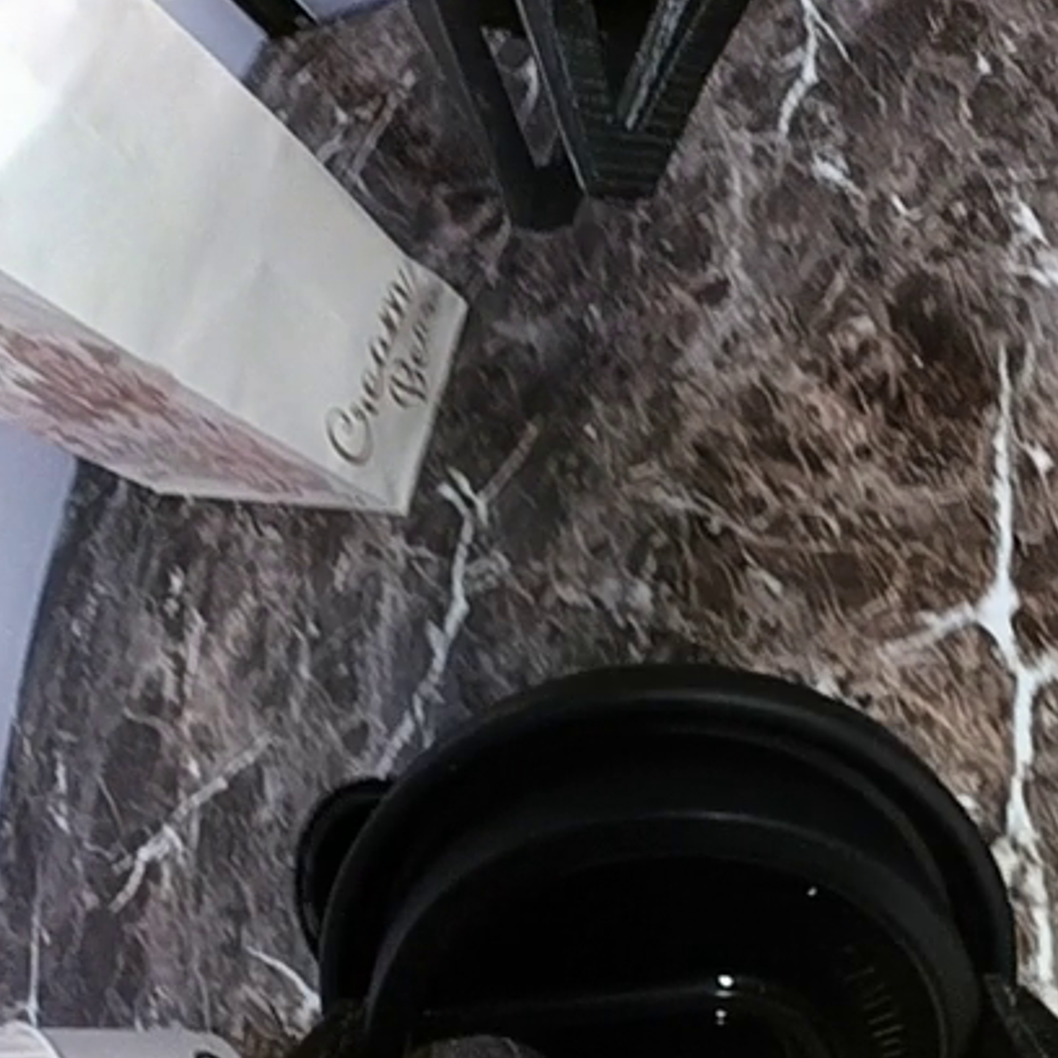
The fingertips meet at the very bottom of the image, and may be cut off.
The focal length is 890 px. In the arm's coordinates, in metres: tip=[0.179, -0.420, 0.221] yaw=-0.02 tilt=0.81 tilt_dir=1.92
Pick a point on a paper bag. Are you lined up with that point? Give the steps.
Paper bag: pixel (107, 252)
Spot straight below the gripper: (687, 1046)
Offset right in the image ~ -0.198 m
Offset up in the image ~ 0.198 m
Image right, in the arm's axes = (cos(yaw), sin(yaw)) = (cos(-0.02), sin(-0.02)) = (1.000, -0.020)
Image up, in the arm's axes = (-sin(yaw), cos(yaw)) = (0.020, 1.000)
Move = offset right * image right + offset up * image up = -0.198 * (1.000, -0.020) + 0.198 * (0.020, 1.000) = (-0.194, 0.202) m
New position = tip + move = (0.179, -0.420) + (-0.194, 0.202) = (-0.015, -0.218) m
Distance to move = sqrt((-0.194)**2 + 0.202**2) = 0.280 m
Lined up (within 0.02 m)? 0.280 >= 0.02, so no
